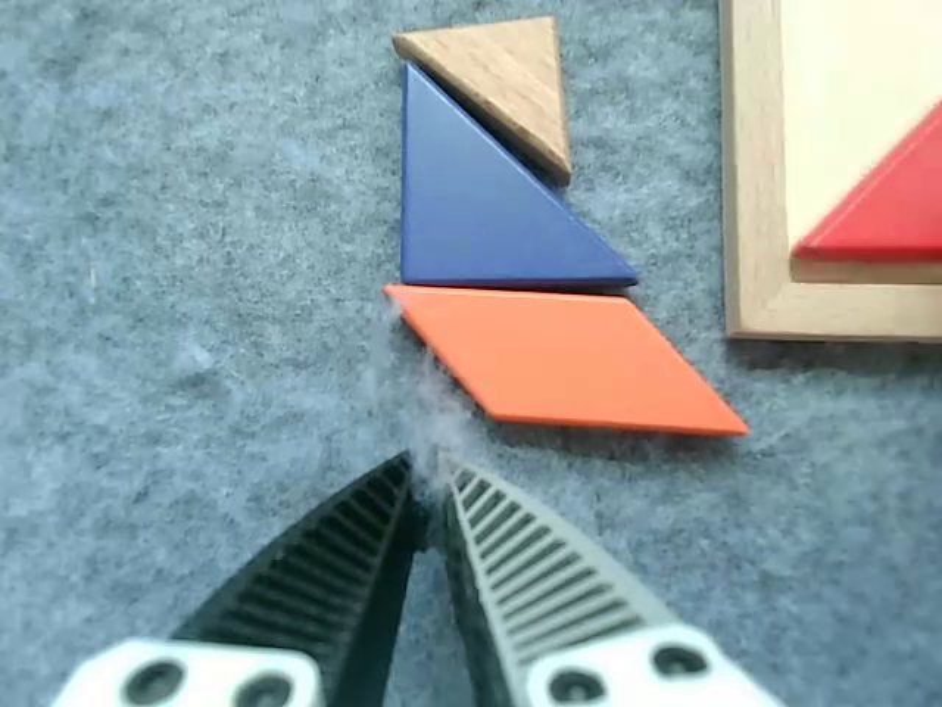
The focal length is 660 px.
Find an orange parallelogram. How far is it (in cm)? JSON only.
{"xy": [568, 361], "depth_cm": 12.5}
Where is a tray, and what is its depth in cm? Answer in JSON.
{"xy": [751, 177], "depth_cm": 12.9}
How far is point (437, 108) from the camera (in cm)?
13.3
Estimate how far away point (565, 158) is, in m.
0.131
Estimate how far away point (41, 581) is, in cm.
13.5
